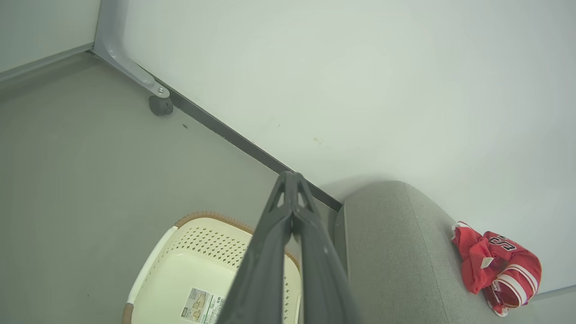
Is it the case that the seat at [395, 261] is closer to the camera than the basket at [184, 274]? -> no
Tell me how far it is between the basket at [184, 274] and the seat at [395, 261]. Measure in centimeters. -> 49.8 centimeters
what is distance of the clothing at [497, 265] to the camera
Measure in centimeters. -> 52.2 centimeters
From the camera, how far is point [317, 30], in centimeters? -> 51.3 centimeters
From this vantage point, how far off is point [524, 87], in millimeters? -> 520 millimeters
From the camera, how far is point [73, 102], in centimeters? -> 49.5 centimeters
